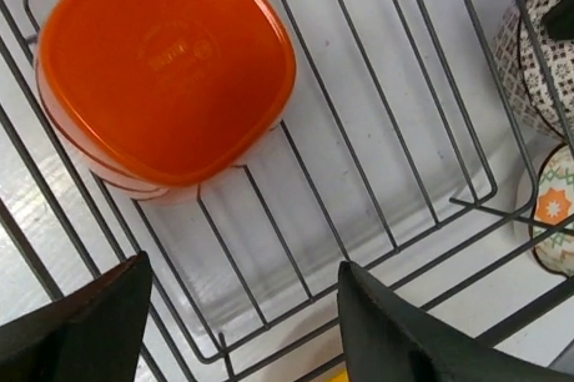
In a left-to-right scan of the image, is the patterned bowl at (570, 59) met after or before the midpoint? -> After
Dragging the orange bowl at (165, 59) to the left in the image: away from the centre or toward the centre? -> Away from the centre
